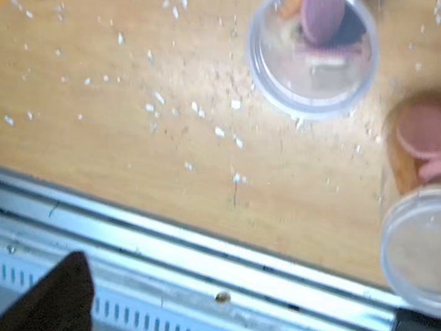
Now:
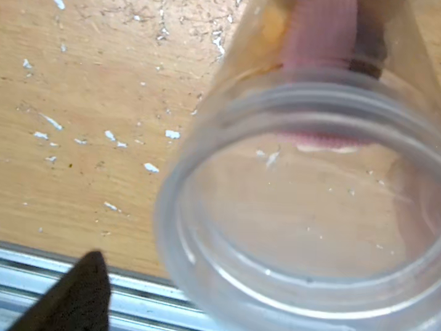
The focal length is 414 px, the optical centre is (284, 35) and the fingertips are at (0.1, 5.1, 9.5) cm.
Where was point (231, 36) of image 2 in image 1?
[273, 30]
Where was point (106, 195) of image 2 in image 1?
[186, 156]
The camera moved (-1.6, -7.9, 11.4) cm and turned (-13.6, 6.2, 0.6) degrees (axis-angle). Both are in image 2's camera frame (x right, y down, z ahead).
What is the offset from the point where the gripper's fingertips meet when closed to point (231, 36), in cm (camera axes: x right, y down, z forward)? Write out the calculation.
Match in image 1: (273, 30)
Lens distortion: small
Without the rotation = (273, 30) rotated by (13.6, -6.2, -0.6) degrees = (226, -71)
Disparity in y = -71 − 36 = -107 px
Pixels from centre = -71 − 35 = -106 px
Depth = (focal length × move down − pixels from centre × move ahead) / disparity = (414 × (-7.9) − (-106) × 11.4) / (-107) = (-3270.6 − (-1208.4)) / (-107) = -2062.2 / (-107) = 19.3 cm
Right of the camera = (x − centre x) × depth / focal length = (231 − 284) × 19.3 / 414 = -2.5 cm
Down from the camera = (y − centre y) × depth / focal length = (36 − 35) × 19.3 / 414 = 0.0 cm
Offset = (right, down, depth) − fingertips = (-2.5, 0.0, 19.3) − (0.1, 5.1, 9.5) = (-2.6, -5.1, 9.8) cm
Is that point where the fingertips would close? no
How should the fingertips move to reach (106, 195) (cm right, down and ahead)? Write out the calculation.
Match in image 1: (186, 156)
Lens distortion: small
Without the rotation = (186, 156) rotated by (13.6, -6.2, -0.6) degrees = (143, 58)
Disparity in y = 58 − 195 = -137 px
Pixels from centre = 58 − 35 = 23 px
Depth = (focal length × move down − pixels from centre × move ahead) / disparity = (414 × (-7.9) − 23 × 11.4) / (-137) = (-3270.6 − 262.2) / (-137) = -3532.8 / (-137) = 25.8 cm
Right of the camera ≈ -11.2 cm
Down from the camera ≈ 9.3 cm
Offset = (right, down, depth) − fingertips = (-11.2, 9.3, 25.8) − (0.1, 5.1, 9.5) = (-11.3, 4.2, 16.3) cm
Is that point where the fingertips would close? no
